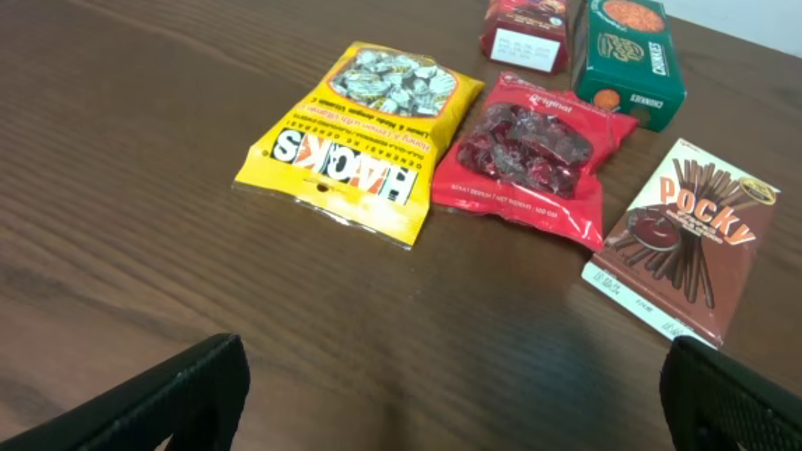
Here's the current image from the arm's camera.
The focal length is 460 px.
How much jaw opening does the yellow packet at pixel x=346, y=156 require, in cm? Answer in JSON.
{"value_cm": 9.8}

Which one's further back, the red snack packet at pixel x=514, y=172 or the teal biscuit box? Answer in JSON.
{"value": "teal biscuit box"}

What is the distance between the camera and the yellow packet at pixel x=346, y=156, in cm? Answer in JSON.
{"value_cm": 27.1}

